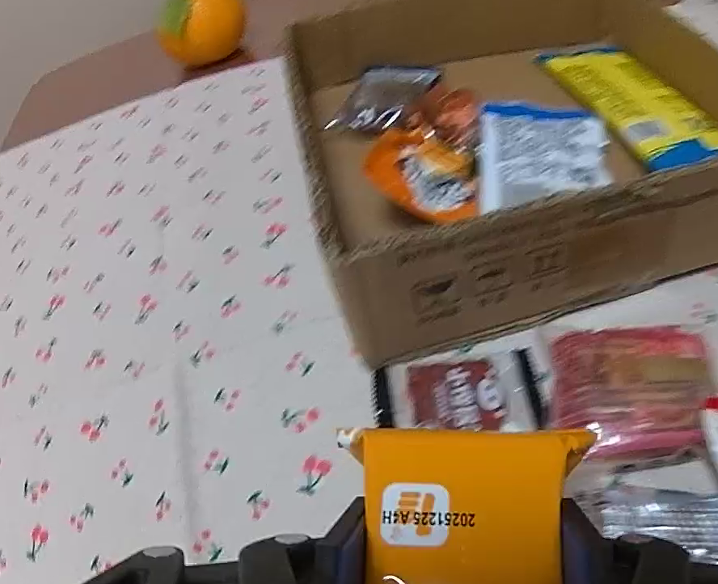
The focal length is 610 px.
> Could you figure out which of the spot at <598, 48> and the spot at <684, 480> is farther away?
Comparing the spot at <684, 480> and the spot at <598, 48>, the more distant object is the spot at <598, 48>.
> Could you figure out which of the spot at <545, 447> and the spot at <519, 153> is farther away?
Comparing the spot at <519, 153> and the spot at <545, 447>, the more distant object is the spot at <519, 153>.
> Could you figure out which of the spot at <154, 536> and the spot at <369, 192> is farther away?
Comparing the spot at <369, 192> and the spot at <154, 536>, the more distant object is the spot at <369, 192>.
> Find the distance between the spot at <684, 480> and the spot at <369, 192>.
Going straight from the spot at <684, 480> to the spot at <369, 192> covers 0.223 m.
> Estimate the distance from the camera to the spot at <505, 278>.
From the viewpoint of this photo, the spot at <505, 278> is 0.249 m away.
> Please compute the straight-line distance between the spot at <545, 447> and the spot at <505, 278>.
In the real scene, the spot at <545, 447> and the spot at <505, 278> are separated by 0.127 m, point to point.
